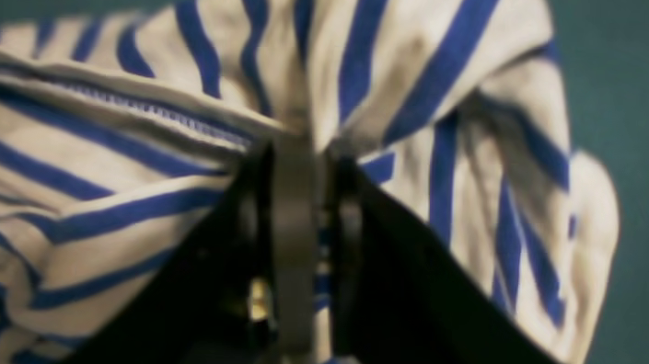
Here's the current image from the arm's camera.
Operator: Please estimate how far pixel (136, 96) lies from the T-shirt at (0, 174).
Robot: approx 4.8 cm
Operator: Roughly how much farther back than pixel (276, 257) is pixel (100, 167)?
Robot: I'd say 4.0 cm.
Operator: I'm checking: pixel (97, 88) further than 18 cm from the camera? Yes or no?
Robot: No
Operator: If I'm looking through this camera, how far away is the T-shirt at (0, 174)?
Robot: 13.6 cm from the camera.
